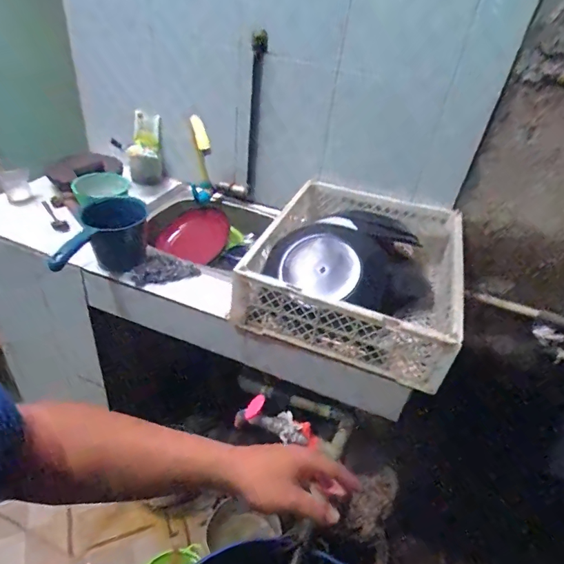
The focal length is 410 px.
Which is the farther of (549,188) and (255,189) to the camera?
(255,189)

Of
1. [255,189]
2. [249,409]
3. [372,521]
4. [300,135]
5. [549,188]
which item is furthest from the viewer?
[255,189]

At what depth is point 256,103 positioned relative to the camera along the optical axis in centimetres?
108.4

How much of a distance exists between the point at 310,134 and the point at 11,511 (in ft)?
4.59

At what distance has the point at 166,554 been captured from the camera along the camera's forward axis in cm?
121.3

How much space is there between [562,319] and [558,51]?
0.65m

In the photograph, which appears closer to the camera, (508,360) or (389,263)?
(389,263)

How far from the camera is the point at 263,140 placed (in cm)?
112.3

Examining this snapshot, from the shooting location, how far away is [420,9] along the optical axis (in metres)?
0.92

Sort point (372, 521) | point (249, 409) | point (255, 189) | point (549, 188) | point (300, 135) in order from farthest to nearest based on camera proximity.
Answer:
point (255, 189), point (300, 135), point (549, 188), point (249, 409), point (372, 521)

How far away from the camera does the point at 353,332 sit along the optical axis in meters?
0.75

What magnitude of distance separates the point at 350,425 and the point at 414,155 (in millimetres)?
776

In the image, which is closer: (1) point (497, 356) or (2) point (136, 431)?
(2) point (136, 431)

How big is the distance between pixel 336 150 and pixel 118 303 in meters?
0.71

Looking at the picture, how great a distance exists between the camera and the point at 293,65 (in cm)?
95.7

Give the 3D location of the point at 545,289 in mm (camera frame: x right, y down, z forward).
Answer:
(684, 21, 1077)

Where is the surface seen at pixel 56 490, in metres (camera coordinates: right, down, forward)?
(-0.214, 0.198, 0.393)

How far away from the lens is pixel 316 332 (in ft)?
2.54

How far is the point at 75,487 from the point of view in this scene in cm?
39.9

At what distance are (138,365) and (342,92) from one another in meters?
0.82

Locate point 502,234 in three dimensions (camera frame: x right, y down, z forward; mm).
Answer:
(557, -119, 1047)

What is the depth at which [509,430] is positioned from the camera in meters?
1.20

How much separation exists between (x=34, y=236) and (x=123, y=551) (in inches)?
38.38
